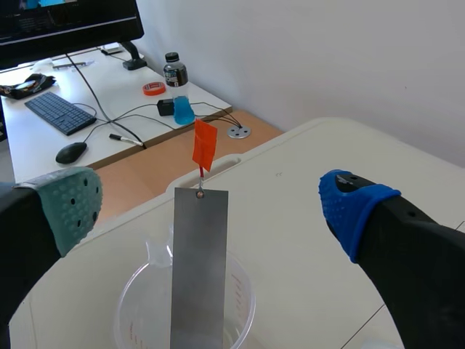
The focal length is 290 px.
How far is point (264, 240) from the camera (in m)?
0.325
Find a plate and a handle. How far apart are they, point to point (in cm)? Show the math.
Plate: at (200, 269), depth ~ 21.4 cm
Handle: at (203, 144), depth ~ 19.6 cm
Offset across the image ~ 9.2 cm
Depth offset = 21.4 - 19.6 = 1.8 cm
Distance = sqrt(offset across the image**2 + depth offset**2) = sqrt(9.2**2 + 1.8**2) = 9.4 cm
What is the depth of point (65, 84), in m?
1.304
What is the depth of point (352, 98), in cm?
63.2
